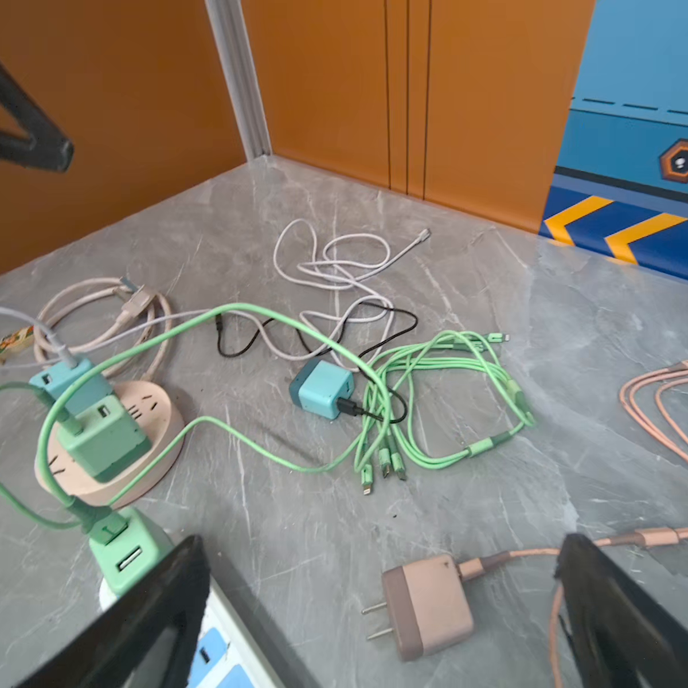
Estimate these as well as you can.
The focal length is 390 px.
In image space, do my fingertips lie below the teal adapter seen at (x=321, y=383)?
Yes.
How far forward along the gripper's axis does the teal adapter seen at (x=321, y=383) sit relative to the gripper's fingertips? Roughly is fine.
22 cm.
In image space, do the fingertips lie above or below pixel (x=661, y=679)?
Above.
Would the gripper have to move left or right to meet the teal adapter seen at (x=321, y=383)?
Left.
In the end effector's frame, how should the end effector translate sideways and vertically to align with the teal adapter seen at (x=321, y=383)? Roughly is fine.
Left by 5 cm, then down by 10 cm.
